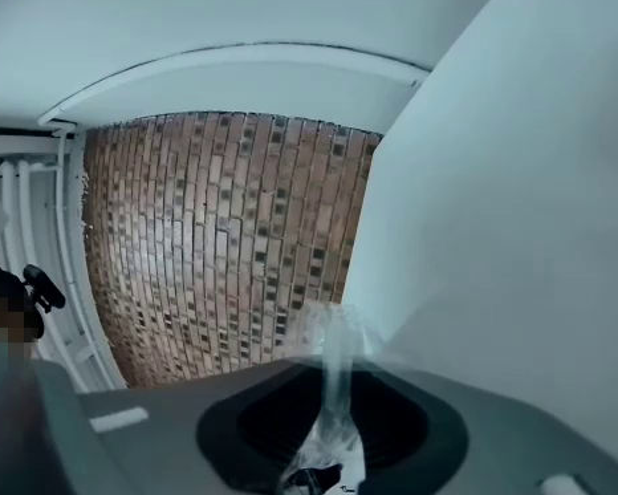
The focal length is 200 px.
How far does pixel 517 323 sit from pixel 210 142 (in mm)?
1007

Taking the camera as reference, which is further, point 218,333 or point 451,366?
point 218,333

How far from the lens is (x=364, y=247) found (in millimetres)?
539

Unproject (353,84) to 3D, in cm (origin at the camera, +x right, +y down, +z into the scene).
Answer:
(9.1, -39.1, 40.0)

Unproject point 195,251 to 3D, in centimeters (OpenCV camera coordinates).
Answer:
(-52.9, 1.4, 89.7)

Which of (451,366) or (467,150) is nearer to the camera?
(451,366)

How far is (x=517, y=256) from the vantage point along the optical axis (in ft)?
0.234

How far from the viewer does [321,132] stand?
71.8 centimetres

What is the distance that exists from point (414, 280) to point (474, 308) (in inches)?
3.96

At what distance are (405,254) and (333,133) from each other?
0.651 m

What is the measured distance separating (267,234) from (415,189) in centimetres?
67.2

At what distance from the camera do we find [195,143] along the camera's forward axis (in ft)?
2.584

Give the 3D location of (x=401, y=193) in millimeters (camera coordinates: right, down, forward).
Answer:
(147, -90, 299)

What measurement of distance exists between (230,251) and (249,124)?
1.749 ft

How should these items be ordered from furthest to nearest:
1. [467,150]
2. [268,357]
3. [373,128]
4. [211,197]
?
[268,357], [211,197], [373,128], [467,150]

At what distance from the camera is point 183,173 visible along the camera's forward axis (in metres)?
0.823

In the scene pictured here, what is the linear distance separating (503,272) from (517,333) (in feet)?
0.115

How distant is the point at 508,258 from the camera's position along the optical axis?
0.255 feet

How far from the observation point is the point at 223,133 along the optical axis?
0.764 meters

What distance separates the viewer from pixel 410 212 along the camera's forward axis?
0.248 m

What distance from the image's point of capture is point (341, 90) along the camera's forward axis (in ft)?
1.466

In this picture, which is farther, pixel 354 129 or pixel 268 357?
pixel 268 357

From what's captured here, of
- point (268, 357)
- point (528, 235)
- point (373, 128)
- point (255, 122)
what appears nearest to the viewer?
point (528, 235)
